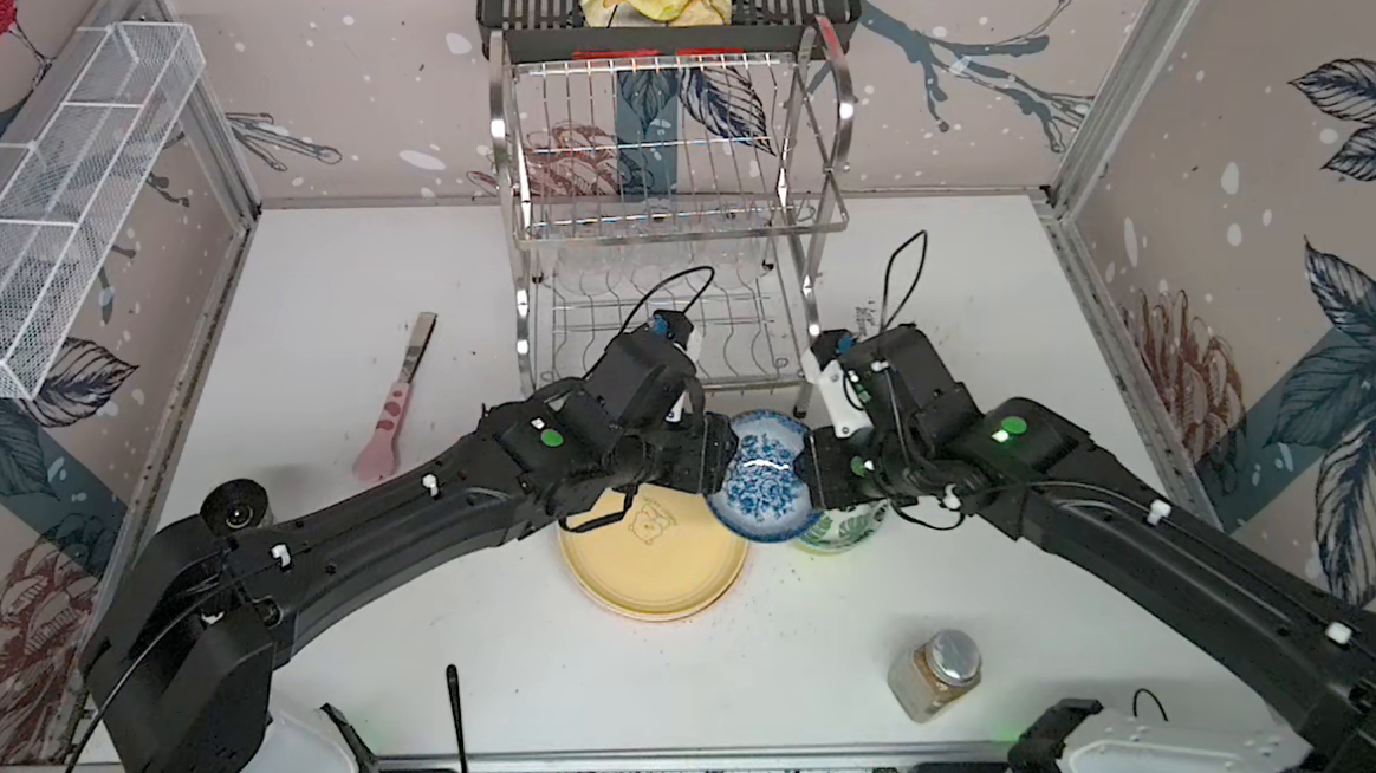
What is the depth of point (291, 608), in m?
0.440
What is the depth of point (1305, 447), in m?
0.841
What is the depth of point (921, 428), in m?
0.610
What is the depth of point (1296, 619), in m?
0.445
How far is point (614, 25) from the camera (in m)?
0.899
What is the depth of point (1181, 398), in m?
1.028
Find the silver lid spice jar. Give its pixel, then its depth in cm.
(935, 674), 72.7 cm
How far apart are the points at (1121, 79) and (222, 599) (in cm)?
116.1
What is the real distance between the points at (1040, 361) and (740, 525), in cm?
50.6
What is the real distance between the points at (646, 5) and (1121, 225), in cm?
73.3
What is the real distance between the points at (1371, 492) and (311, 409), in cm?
107.5
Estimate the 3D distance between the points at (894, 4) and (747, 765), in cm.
85.0
